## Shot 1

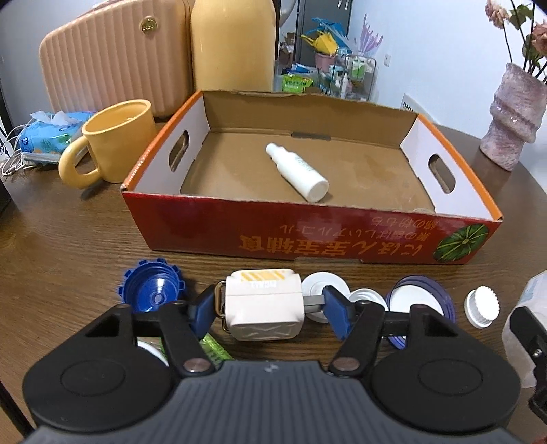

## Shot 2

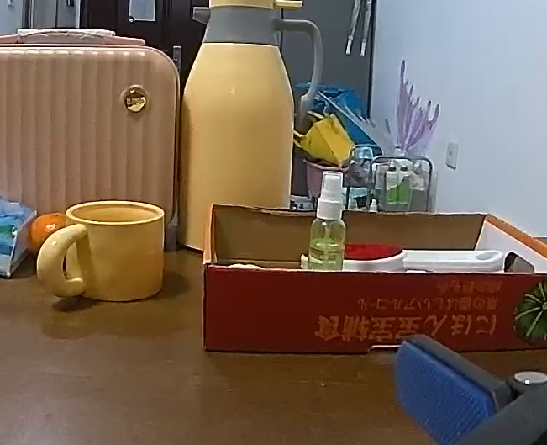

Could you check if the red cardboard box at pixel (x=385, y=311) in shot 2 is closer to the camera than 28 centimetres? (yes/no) no
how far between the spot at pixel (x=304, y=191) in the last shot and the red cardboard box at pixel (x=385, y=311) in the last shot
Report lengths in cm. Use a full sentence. The distance of the spot at pixel (x=304, y=191) in the last shot from the red cardboard box at pixel (x=385, y=311) in the last shot is about 283 centimetres.
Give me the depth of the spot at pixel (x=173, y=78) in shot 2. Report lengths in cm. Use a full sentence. From the lens, the spot at pixel (x=173, y=78) in shot 2 is about 70 centimetres away.
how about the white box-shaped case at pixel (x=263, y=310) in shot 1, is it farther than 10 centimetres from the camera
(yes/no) yes
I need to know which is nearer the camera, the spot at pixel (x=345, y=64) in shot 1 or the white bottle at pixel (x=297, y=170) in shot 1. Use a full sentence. Looking at the spot at pixel (x=345, y=64) in shot 1 and the white bottle at pixel (x=297, y=170) in shot 1, what sits nearer the lens is the white bottle at pixel (x=297, y=170) in shot 1.
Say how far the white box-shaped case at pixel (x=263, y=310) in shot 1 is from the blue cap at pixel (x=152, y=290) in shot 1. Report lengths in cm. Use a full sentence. The straight-line distance between the white box-shaped case at pixel (x=263, y=310) in shot 1 and the blue cap at pixel (x=152, y=290) in shot 1 is 10 centimetres.
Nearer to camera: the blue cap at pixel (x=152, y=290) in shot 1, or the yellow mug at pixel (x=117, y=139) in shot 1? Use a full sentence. Of the blue cap at pixel (x=152, y=290) in shot 1 and the yellow mug at pixel (x=117, y=139) in shot 1, the camera is closer to the blue cap.
